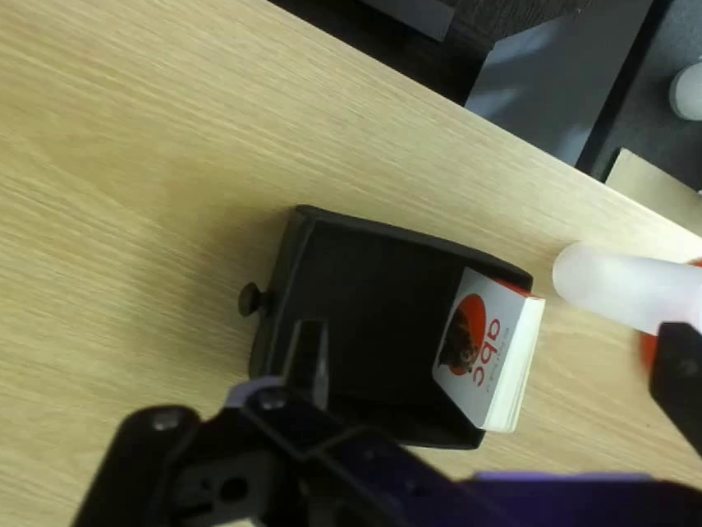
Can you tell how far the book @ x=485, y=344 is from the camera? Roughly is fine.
Approximately 40cm.
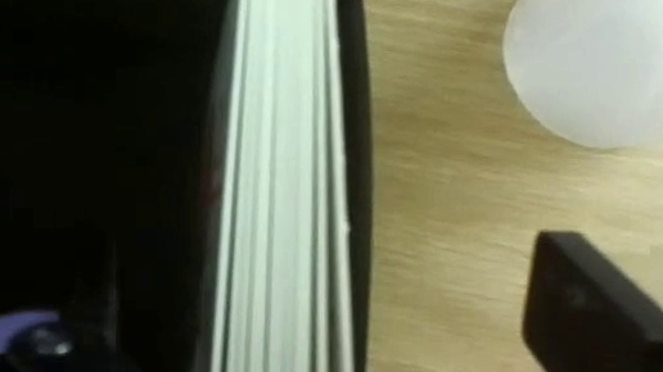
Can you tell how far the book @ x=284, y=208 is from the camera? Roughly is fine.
Approximately 14cm.
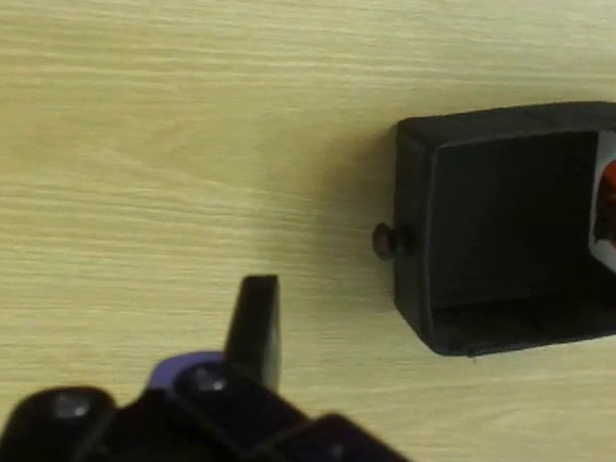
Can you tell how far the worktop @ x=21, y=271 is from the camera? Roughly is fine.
Approximately 49cm.
